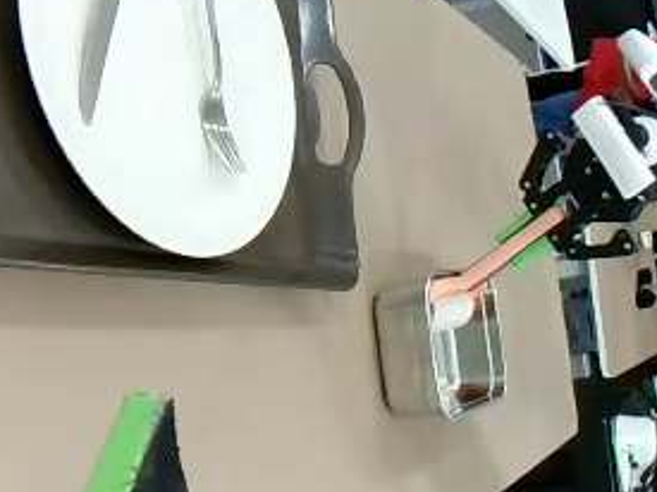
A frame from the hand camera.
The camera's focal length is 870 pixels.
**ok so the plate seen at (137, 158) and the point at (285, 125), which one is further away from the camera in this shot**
the point at (285, 125)

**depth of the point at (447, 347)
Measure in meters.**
0.818 meters

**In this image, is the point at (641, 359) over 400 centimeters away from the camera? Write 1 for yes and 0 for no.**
0

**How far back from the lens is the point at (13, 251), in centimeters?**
39.0 centimeters

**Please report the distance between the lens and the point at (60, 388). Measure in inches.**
16.4 inches

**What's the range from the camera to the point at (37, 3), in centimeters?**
40.5 centimeters

